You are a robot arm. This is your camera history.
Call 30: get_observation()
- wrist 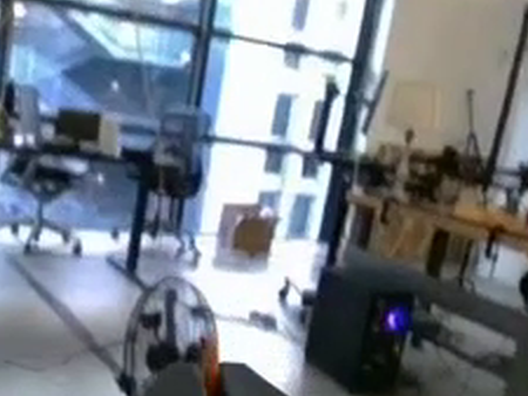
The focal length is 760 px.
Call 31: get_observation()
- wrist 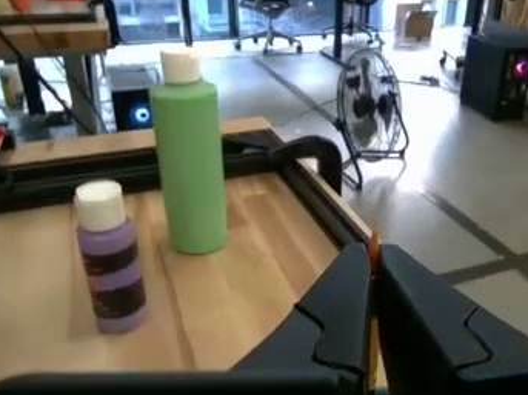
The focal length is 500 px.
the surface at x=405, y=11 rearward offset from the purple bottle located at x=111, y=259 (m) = 4.62
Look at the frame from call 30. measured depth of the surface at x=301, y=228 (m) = 5.73
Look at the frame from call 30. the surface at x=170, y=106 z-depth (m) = 5.23
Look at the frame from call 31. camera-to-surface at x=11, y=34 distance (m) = 1.36
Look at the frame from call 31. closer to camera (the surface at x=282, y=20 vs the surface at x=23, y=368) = surface at x=23, y=368
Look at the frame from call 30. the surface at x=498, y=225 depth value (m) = 3.26
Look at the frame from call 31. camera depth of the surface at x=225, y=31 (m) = 4.88
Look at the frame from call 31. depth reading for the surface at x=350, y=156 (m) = 2.55
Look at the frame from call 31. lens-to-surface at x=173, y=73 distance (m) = 0.37
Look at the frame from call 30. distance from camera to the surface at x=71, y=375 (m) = 2.93
